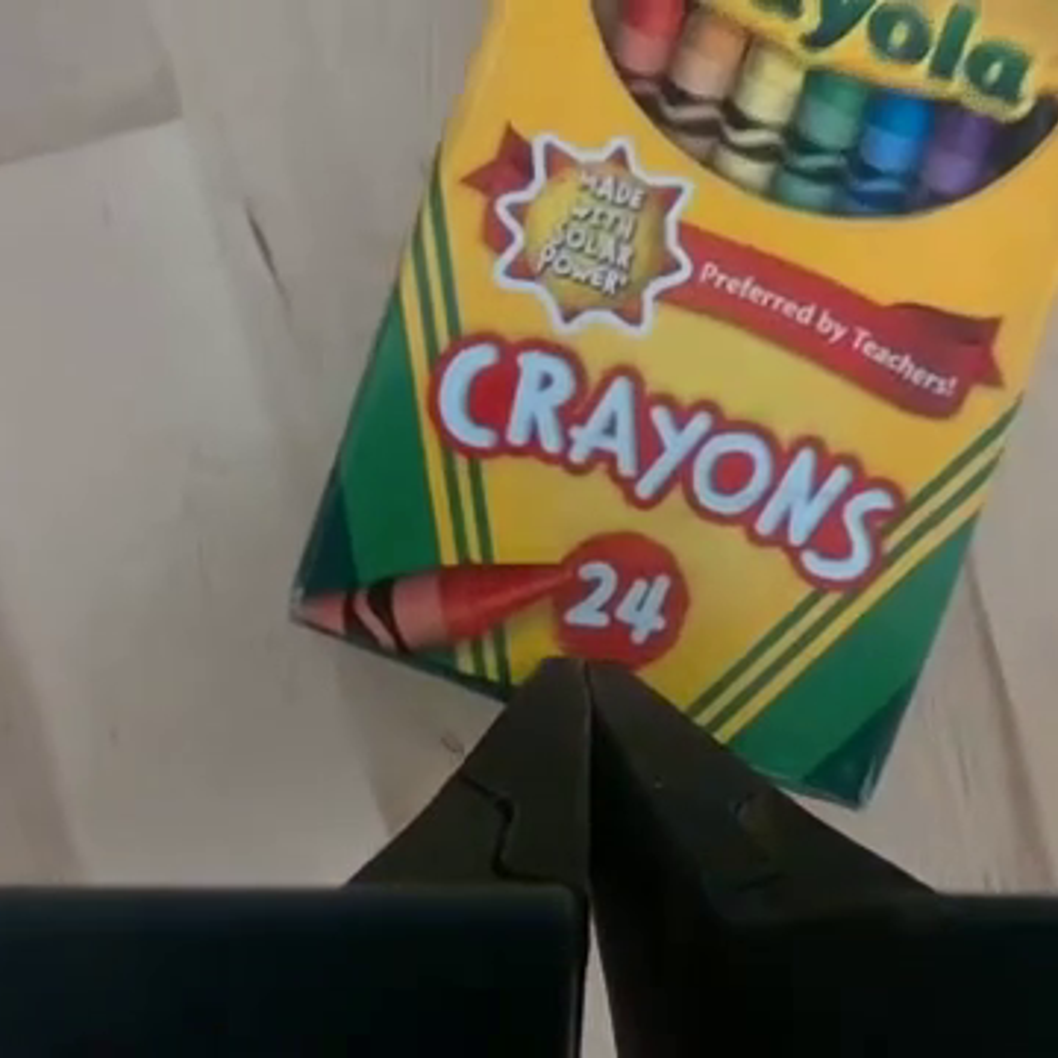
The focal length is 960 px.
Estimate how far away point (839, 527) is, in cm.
11.1
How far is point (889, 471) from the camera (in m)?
0.111
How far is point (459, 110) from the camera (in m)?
0.109
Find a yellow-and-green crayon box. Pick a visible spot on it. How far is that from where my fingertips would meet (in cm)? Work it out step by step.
Where the fingertips would meet: at (598, 695), depth: about 10.9 cm
Yellow-and-green crayon box: at (703, 380), depth: about 11.0 cm
Ahead = object depth - fingertip depth = 11.0 - 10.9 = 0.1 cm
Right of the fingertips: about 1.2 cm
Down from the fingertips: about -3.6 cm
Straight-line distance = sqrt(ahead^2 + right^2 + down^2) = sqrt(0.1^2 + 1.2^2 + (-3.6)^2) = 3.8 cm
